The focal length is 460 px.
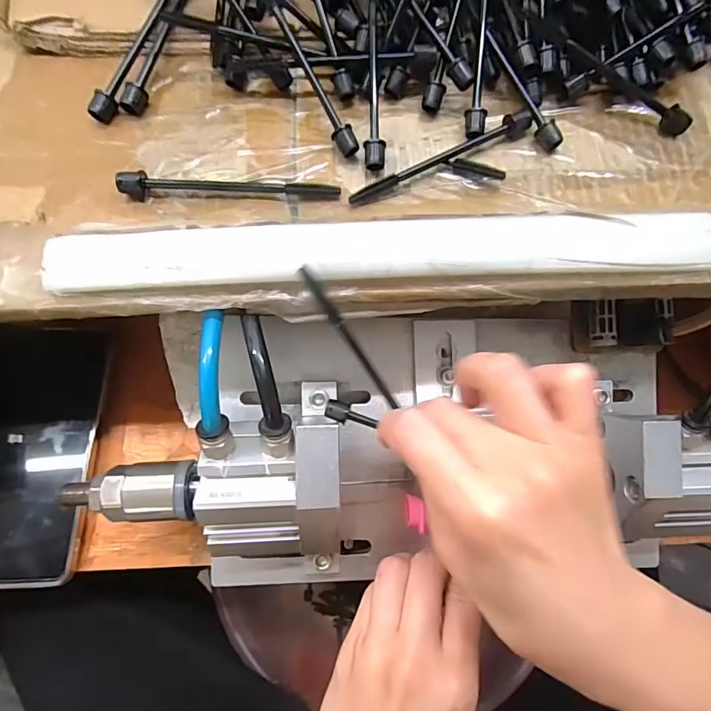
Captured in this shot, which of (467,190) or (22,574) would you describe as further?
(22,574)

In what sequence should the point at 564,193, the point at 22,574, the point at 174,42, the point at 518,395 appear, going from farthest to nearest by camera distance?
1. the point at 22,574
2. the point at 174,42
3. the point at 564,193
4. the point at 518,395

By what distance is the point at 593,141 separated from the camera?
230mm

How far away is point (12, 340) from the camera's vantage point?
36.2cm

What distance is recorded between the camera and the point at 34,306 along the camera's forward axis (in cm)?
20.3

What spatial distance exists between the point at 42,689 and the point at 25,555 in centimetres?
13.3

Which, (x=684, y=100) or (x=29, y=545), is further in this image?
(x=29, y=545)

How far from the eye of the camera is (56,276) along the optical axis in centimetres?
20.0

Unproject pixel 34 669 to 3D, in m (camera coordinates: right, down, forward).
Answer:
(-0.228, 0.224, 0.331)

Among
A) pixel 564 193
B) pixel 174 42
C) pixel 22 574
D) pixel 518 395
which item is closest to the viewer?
pixel 518 395

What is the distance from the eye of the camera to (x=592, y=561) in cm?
15.8

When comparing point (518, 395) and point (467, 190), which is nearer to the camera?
point (518, 395)

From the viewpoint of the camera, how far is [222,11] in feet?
0.769

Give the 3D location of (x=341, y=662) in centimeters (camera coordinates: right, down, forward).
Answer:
(-0.6, 14.5, 21.4)

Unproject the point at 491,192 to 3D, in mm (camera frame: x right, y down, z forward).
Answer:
(66, -78, 222)

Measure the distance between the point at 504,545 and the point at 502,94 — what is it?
0.223 metres

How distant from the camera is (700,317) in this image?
25.0 centimetres

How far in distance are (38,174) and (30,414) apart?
227mm

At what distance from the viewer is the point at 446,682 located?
184mm

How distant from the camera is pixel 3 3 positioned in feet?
0.799

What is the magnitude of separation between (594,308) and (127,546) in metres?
0.319

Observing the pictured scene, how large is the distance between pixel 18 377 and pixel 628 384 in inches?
17.39

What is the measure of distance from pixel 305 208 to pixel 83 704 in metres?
0.383
